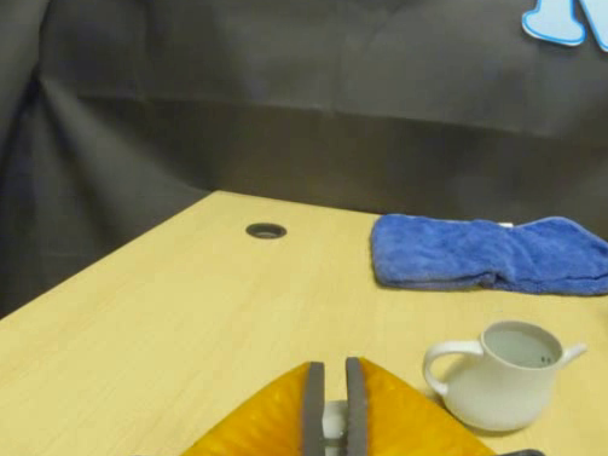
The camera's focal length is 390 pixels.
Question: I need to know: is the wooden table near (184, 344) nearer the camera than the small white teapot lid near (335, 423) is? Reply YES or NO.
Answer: NO

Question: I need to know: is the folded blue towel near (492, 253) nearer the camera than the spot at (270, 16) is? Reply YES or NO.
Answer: YES

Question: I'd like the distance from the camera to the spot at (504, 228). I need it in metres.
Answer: 0.481 metres or so.

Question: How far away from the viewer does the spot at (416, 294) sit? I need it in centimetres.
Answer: Its depth is about 38.9 centimetres.

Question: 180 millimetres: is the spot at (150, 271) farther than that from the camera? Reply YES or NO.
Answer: YES

